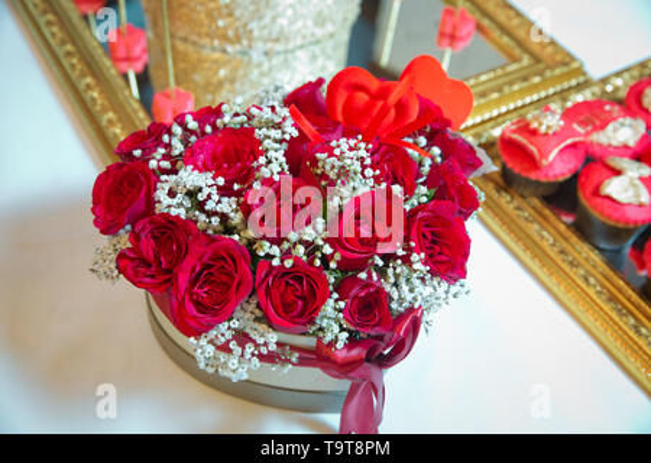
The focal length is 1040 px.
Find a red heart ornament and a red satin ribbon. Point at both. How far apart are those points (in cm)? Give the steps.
Red heart ornament: pixel (369, 103), depth ≈ 79.1 cm
Red satin ribbon: pixel (352, 366), depth ≈ 72.4 cm
Offset across the image ≈ 19.2 cm
Depth offset = 79.1 - 72.4 = 6.7 cm
Total distance = sqrt(offset across the image^2 + depth offset^2) = sqrt(19.2^2 + 6.7^2) = 20.3 cm
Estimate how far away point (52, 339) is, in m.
0.844
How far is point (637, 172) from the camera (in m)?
0.951
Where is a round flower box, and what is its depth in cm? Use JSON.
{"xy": [261, 379], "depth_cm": 77.9}
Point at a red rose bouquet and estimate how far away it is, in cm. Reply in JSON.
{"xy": [301, 224], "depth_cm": 70.4}
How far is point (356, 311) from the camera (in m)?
0.702
